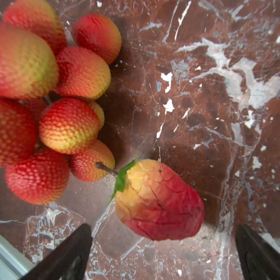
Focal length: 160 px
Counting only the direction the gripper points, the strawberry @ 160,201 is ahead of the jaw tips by 0.4 in.
